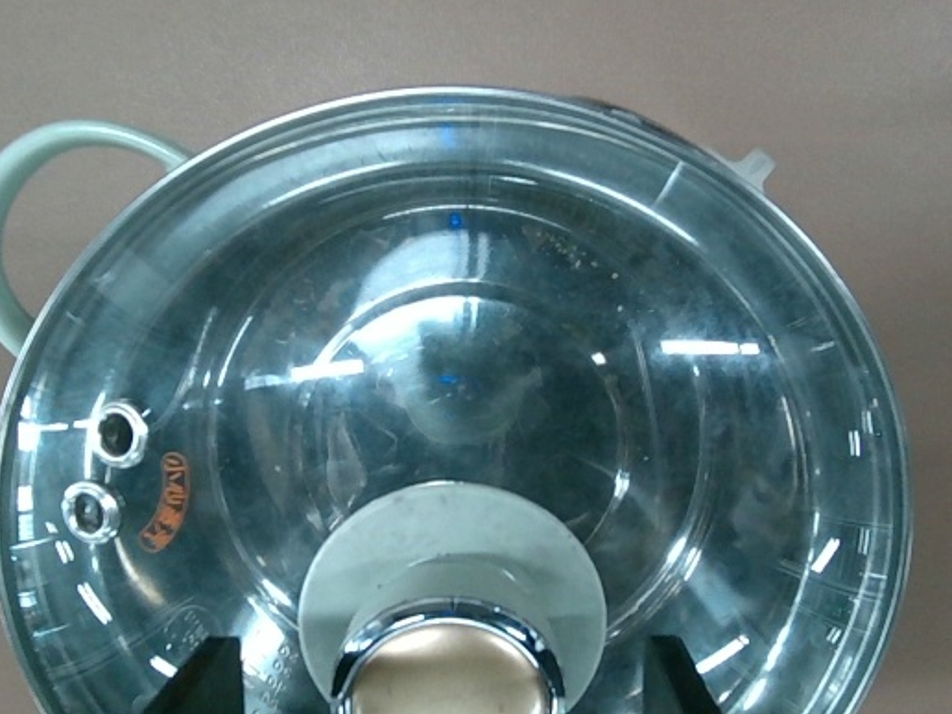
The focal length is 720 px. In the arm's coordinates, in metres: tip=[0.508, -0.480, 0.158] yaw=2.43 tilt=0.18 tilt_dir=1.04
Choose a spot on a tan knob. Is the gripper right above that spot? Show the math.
Tan knob: pixel (449, 707)
Where the gripper would land: (444, 654)
Error right in the picture ~ 0.002 m
Error up in the picture ~ 0.010 m (measured parallel to the ground, though from here the point appears below the landing spot)
Picture right, in the arm's axes = (cos(yaw), sin(yaw)) = (cos(2.43), sin(2.43)) = (-0.757, 0.653)
Picture up, in the arm's axes = (-sin(yaw), cos(yaw)) = (-0.653, -0.757)
Move = error right * picture right + error up * picture up = 0.002 * (-0.757, 0.653) + 0.010 * (-0.653, -0.757) = (-0.008, -0.006) m
New position = tip + move = (0.508, -0.480) + (-0.008, -0.006) = (0.500, -0.486) m
Length of the move = sqrt((-0.008)**2 + (-0.006)**2) = 0.010 m
Lined up (within 0.02 m)? 0.010 < 0.02, so yes
